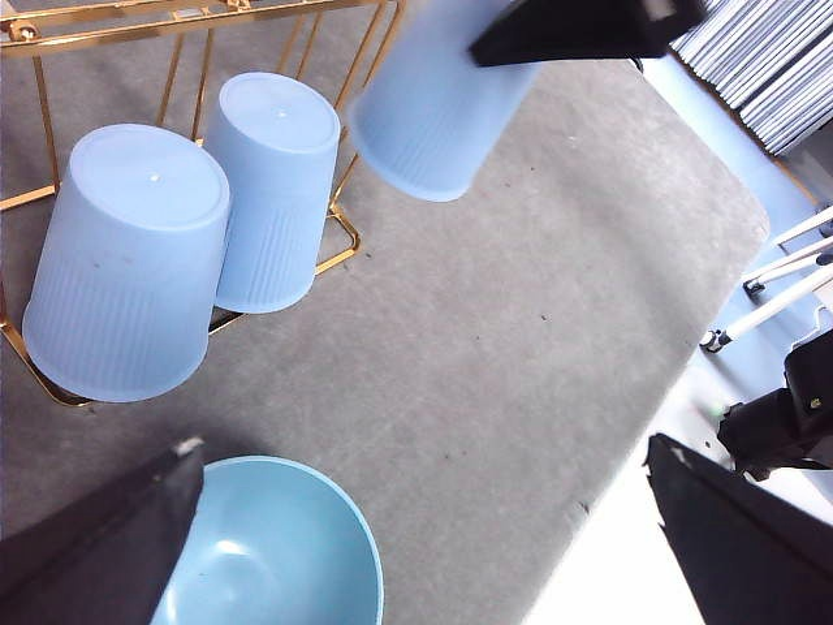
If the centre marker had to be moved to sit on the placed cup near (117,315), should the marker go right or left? left
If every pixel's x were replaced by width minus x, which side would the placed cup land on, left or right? right
